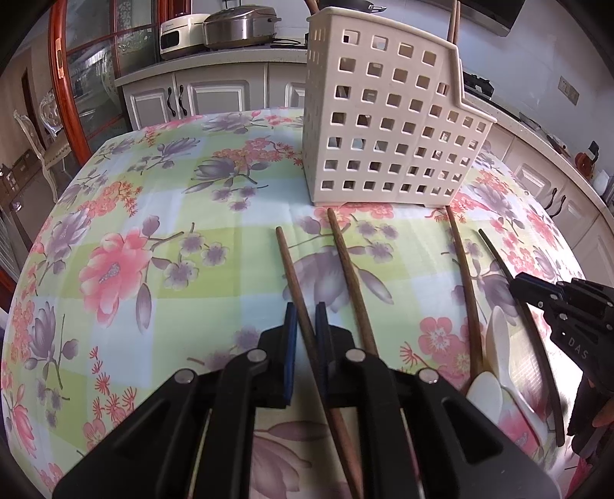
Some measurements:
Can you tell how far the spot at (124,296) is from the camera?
Around 12.7 cm.
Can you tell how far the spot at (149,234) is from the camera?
Around 16.2 cm.
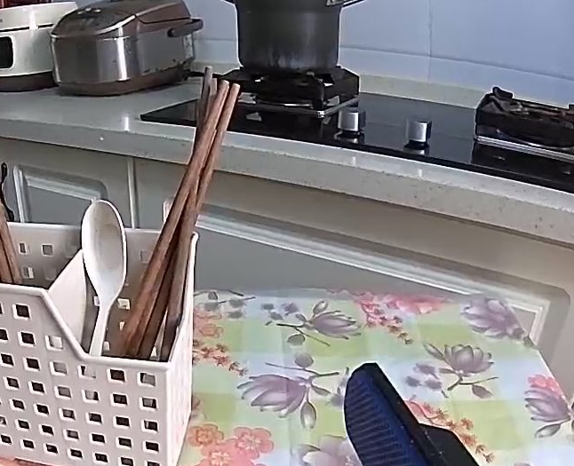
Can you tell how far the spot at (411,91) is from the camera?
Around 117.3 cm.
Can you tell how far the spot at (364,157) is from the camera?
Around 71.4 cm.
